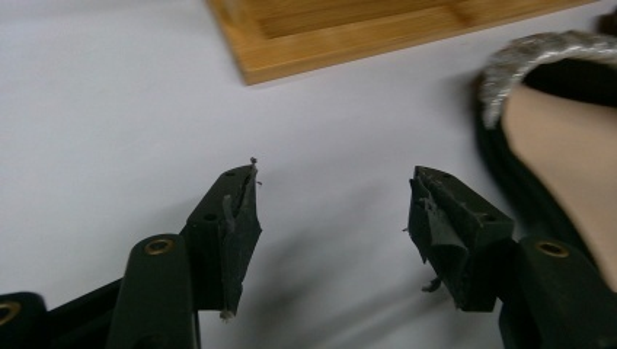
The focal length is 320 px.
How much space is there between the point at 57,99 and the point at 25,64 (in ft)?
0.095

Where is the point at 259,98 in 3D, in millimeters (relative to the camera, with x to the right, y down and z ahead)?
(-24, -39, 163)

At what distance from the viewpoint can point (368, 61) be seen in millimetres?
188

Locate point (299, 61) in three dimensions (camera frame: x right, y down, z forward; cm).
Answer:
(-0.4, -6.0, 16.8)

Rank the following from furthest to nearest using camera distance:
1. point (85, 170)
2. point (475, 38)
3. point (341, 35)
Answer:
1. point (475, 38)
2. point (341, 35)
3. point (85, 170)

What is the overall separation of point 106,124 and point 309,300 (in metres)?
0.119

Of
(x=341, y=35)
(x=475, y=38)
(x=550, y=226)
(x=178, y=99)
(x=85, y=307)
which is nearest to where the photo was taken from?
(x=85, y=307)

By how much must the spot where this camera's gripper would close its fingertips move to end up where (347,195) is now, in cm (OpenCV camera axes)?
(0.7, 0.3, 3.0)

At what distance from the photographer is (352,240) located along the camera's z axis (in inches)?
5.19

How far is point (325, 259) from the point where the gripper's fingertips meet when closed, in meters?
0.031

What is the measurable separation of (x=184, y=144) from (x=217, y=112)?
2.4 centimetres

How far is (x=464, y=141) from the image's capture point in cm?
16.6

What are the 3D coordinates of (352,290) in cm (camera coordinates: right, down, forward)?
(1.8, 4.5, 12.2)

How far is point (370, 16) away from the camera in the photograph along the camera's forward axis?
0.202 metres

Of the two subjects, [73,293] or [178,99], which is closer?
[73,293]

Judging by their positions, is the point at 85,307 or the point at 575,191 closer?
the point at 85,307

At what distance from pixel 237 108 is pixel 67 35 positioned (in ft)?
0.335

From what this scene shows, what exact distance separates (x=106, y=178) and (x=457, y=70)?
0.654 feet

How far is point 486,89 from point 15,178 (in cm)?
21.9

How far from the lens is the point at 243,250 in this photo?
8.4 cm

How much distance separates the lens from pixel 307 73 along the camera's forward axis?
0.580 ft

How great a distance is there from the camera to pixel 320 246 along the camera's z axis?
129mm

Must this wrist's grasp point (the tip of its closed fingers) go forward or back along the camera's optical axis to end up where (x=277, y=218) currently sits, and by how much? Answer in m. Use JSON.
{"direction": "forward", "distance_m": 0.020}

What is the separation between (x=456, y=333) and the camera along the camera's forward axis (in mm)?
119

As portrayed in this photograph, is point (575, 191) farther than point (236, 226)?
Yes

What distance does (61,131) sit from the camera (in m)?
0.138

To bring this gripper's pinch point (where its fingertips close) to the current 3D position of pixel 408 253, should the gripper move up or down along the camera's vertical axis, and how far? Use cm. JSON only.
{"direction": "down", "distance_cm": 2.7}
